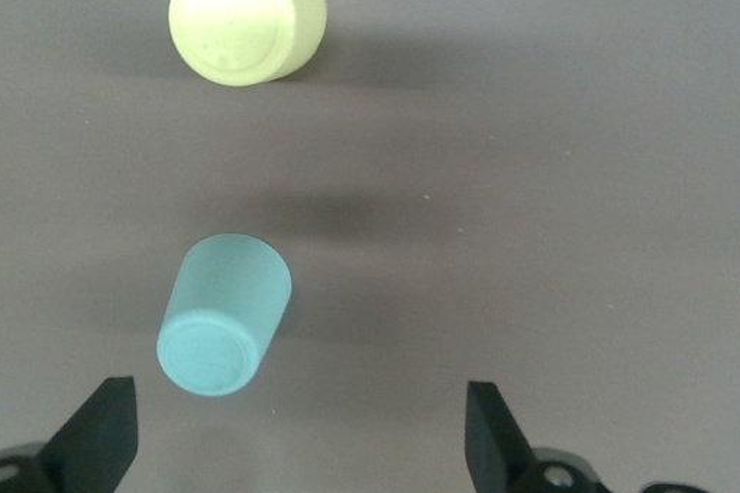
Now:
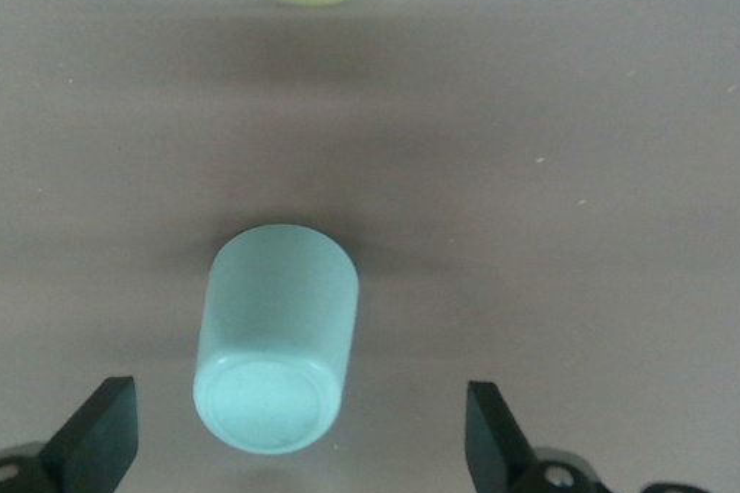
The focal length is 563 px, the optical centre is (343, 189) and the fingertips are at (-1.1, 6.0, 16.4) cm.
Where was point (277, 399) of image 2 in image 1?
[214, 355]
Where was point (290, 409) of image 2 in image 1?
[222, 363]
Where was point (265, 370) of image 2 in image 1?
[207, 333]
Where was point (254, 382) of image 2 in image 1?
[199, 341]
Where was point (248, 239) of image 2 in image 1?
[210, 242]
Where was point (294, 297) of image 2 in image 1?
[235, 286]
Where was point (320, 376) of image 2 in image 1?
[245, 341]
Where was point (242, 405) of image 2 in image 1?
[189, 357]
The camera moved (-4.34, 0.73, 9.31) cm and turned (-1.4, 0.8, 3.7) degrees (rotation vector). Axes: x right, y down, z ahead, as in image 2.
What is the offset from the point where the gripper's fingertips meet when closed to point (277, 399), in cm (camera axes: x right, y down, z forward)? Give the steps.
Same point in image 1: (214, 355)
Lens distortion: small
Corrected for the turn = (214, 355) rotated by (1.4, -0.8, -3.7) degrees = (217, 349)
Disparity in x = 217 - 277 = -60 px
Pixels from centre = 217 - 343 = -126 px
Depth = (focal length * move right - pixels from centre * move ahead) / disparity = (563 * (-4.34) - (-126) * 9.31) / (-60) = (-2443.42 - (-1173.06)) / (-60) = -1270.36 / (-60) = 21.2 cm
Right of the camera = (x - centre x) * depth / focal length = (277 - 343) * 21.2 / 563 = -2.5 cm
Down from the camera = (y - centre y) * depth / focal length = (399 - 189) * 21.2 / 563 = 7.9 cm
Offset = (right, down, depth) - fingertips = (-2.5, 7.9, 21.2) - (-1.1, 6.0, 16.4) = (-1.4, 1.9, 4.8) cm
If I closed now, would that point be between the fingertips? no
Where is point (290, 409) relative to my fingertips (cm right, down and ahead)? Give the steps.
Same point in image 1: (222, 363)
Lens distortion: small
Corrected for the turn = (222, 363) rotated by (1.4, -0.8, -3.7) degrees = (226, 356)
Disparity in x = 226 - 290 = -64 px
Pixels from centre = 226 - 343 = -117 px
Depth = (focal length * move right - pixels from centre * move ahead) / disparity = (563 * (-4.34) - (-117) * 9.31) / (-64) = (-2443.42 - (-1089.27)) / (-64) = -1354.15 / (-64) = 21.2 cm
Right of the camera = (x - centre x) * depth / focal length = (290 - 343) * 21.2 / 563 = -2.0 cm
Down from the camera = (y - centre y) * depth / focal length = (409 - 189) * 21.2 / 563 = 8.3 cm
Offset = (right, down, depth) - fingertips = (-2.0, 8.3, 21.2) - (-1.1, 6.0, 16.4) = (-0.9, 2.3, 4.8) cm
If I closed now, would that point be between the fingertips? no
